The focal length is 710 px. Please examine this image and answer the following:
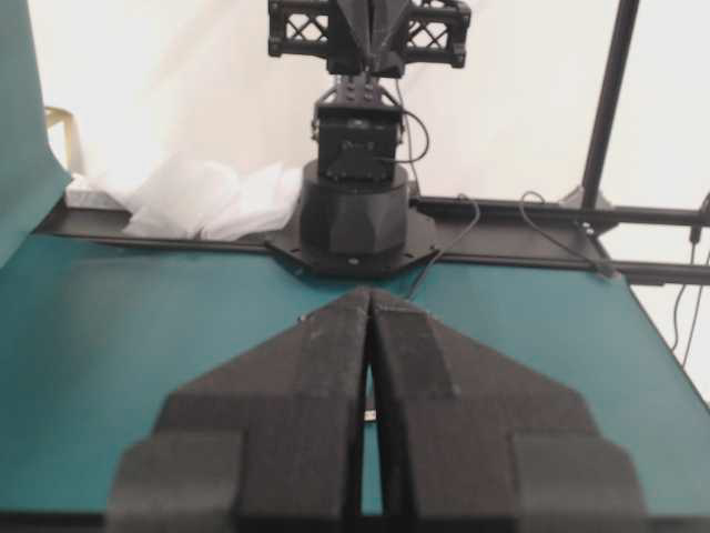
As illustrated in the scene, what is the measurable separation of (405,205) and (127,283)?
30.0cm

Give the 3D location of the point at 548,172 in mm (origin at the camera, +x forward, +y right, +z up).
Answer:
(1321, 384, 169)

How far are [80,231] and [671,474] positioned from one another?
790 millimetres

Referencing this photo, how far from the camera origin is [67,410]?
0.294 feet

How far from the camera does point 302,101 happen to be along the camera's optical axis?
1.232 m

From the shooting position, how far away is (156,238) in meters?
0.785

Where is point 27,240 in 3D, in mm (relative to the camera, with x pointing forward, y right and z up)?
(777, -349, 25)

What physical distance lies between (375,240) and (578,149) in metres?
0.717

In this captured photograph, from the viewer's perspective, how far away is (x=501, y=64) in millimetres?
1238

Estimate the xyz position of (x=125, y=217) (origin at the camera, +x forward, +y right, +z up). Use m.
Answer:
(0.832, -0.257, 0.054)

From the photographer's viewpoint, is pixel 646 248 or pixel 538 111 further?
pixel 538 111

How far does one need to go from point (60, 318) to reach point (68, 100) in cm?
72.5

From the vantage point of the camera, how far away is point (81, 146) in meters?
1.284

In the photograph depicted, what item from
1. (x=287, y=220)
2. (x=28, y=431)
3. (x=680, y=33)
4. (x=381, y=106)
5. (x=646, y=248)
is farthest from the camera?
(x=680, y=33)

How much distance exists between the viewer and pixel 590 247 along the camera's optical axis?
83.2cm

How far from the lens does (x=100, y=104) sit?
49.49 inches

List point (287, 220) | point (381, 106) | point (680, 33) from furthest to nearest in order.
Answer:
point (680, 33), point (287, 220), point (381, 106)

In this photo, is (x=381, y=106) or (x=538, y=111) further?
(x=538, y=111)

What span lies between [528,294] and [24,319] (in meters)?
0.491

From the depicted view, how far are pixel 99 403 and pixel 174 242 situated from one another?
0.704 m

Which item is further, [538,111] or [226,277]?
[538,111]

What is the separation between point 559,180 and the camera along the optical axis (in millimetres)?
1324

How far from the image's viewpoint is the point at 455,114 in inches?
50.54
